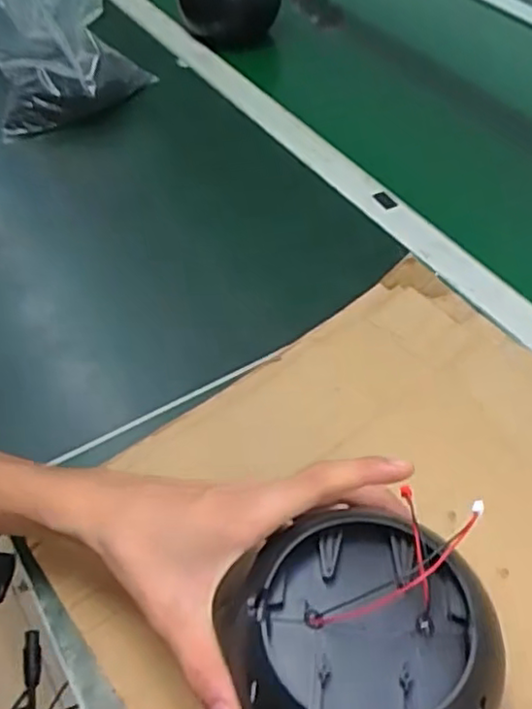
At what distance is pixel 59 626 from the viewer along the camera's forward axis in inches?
15.11

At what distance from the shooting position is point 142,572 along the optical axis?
1.034 ft

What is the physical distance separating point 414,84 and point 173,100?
0.461 meters

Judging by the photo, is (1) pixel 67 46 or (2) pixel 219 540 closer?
(2) pixel 219 540

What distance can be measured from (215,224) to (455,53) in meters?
0.613

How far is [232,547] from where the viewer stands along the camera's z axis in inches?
12.33

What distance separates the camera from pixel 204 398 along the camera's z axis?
19.54 inches

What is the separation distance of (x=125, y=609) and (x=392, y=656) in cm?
16.6

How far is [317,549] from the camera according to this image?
321mm

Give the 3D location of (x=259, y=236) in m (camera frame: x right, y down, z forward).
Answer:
(-0.007, -0.128, 0.725)

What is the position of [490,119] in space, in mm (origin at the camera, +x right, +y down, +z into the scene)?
(354, -368, 1051)

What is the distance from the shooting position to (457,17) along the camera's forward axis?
105.8 cm

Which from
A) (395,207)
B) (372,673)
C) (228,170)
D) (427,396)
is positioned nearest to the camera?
(372,673)

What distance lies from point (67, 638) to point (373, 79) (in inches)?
37.98

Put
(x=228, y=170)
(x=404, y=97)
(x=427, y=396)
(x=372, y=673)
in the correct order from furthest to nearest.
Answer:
(x=404, y=97) > (x=228, y=170) > (x=427, y=396) > (x=372, y=673)

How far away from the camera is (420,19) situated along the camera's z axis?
3.791 ft

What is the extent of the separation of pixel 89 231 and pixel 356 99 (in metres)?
0.552

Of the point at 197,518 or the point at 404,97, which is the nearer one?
the point at 197,518

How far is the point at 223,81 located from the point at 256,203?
0.198m

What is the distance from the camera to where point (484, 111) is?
1.047 m

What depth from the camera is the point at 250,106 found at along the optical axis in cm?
77.3

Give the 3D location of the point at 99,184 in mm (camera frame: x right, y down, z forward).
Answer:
(-180, -184, 722)

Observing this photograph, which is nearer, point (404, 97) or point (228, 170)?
point (228, 170)
